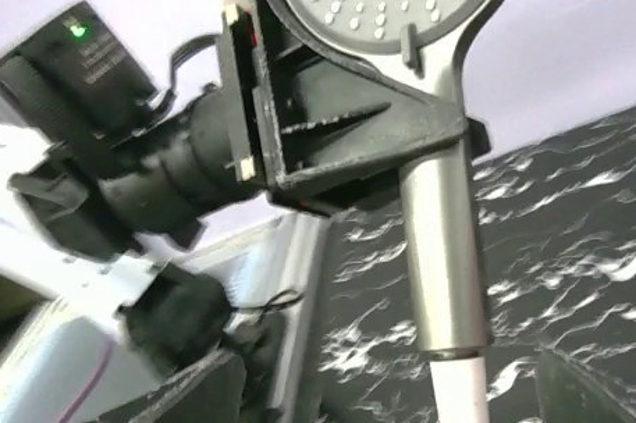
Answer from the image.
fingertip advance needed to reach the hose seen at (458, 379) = 3.2 centimeters
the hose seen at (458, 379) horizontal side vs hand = right
